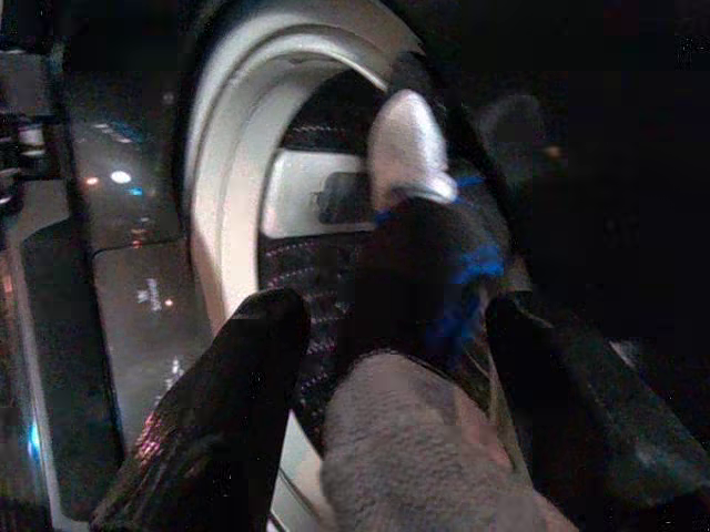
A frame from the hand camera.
Question: Along the viewing direction, how far away is the surface at (163, 100)? No need to be exact.
Answer: 40 centimetres

Question: Between the grey cloth @ (412, 453) and the surface at (94, 169), which is nearer the lens?
Answer: The grey cloth @ (412, 453)

Question: From where this photo was taken, how far away is the surface at (33, 417)? No need to be exact.
Answer: 34 centimetres

Question: Give me the direct distance from the surface at (192, 188) to the surface at (577, 425). No need to be exact.
Answer: 44 centimetres

Question: How far is it from the grey cloth @ (412, 453) over to the surface at (226, 298)? No need to be exact.
Answer: 44 centimetres

Question: What depth does the camera see the surface at (577, 425) at? No need to be exact.
Answer: 6 centimetres

